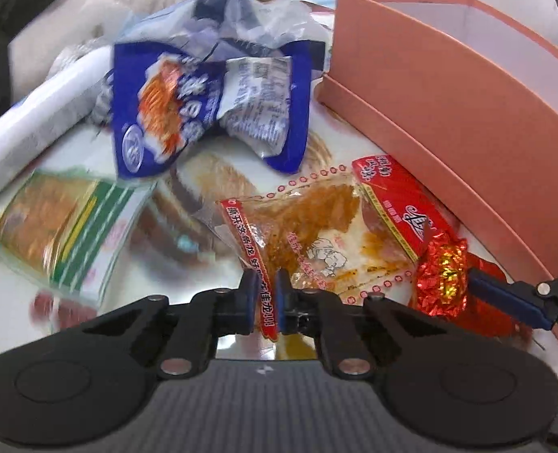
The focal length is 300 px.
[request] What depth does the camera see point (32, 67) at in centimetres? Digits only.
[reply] 23.5
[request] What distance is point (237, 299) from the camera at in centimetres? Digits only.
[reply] 10.3
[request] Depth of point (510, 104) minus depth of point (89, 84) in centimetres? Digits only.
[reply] -8.1
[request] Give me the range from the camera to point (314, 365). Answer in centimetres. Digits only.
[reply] 6.3
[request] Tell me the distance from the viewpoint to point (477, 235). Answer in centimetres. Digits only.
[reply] 19.9
